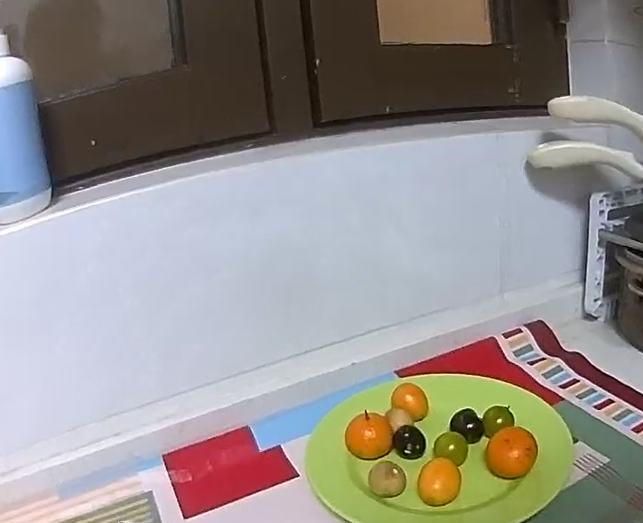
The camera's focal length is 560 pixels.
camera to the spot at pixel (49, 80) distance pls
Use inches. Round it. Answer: Around 18 in.
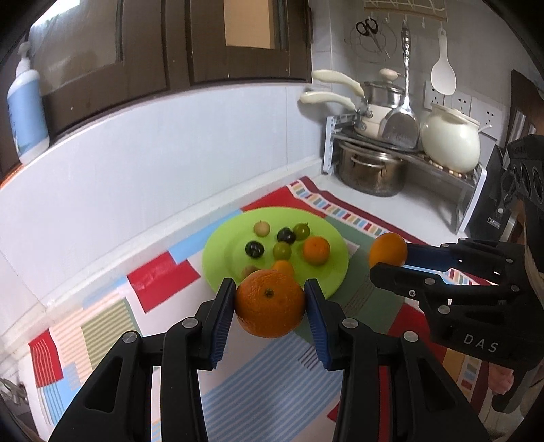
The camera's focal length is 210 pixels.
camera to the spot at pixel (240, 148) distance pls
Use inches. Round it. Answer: Around 14 in.
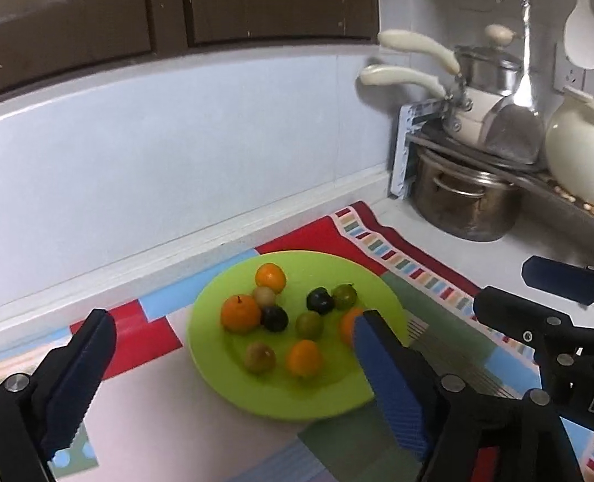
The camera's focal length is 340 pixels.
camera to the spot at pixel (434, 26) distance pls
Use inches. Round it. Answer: Around 19 in.
